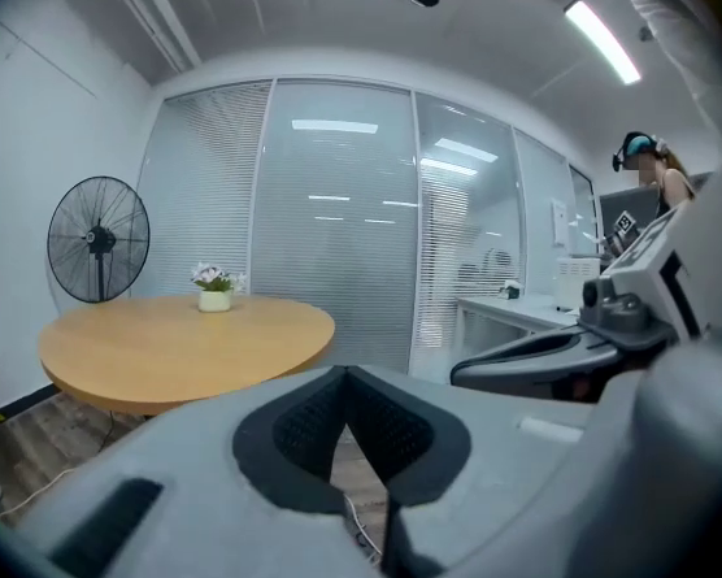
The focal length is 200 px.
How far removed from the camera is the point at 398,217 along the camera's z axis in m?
1.230

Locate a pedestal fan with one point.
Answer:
(98, 238)

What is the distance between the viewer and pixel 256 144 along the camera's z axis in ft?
3.260

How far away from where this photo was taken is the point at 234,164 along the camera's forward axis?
985mm

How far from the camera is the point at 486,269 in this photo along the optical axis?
141.2cm

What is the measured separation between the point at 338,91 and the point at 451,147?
0.974m

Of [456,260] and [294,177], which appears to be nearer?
[294,177]

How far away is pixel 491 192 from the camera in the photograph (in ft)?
4.456

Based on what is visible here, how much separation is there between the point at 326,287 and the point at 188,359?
92.3 centimetres

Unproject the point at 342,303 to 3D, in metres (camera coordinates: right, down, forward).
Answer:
(-0.118, 0.091, 1.232)

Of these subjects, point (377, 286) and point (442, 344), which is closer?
point (377, 286)

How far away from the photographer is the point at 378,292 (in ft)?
4.154

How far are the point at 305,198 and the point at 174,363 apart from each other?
1099 millimetres

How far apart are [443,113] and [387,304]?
1.624 m

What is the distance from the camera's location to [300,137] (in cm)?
104.3

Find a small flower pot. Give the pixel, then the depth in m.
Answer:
(214, 298), 0.616 m

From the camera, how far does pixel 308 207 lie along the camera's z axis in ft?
3.660

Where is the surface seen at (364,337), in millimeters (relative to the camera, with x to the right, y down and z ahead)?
(23, 319, 1291)

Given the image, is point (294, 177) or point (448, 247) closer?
point (294, 177)
